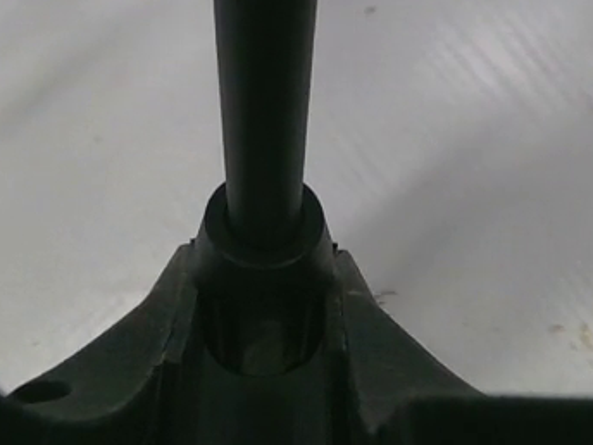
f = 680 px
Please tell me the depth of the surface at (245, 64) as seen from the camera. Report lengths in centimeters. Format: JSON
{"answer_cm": 8.0}
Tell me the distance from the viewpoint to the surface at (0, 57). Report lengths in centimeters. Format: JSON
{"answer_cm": 28.3}
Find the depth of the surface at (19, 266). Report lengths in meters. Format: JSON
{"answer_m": 0.278}
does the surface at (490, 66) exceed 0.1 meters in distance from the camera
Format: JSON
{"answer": true}
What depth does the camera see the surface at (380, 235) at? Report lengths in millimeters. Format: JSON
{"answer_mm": 265}
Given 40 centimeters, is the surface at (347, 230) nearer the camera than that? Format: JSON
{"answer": true}
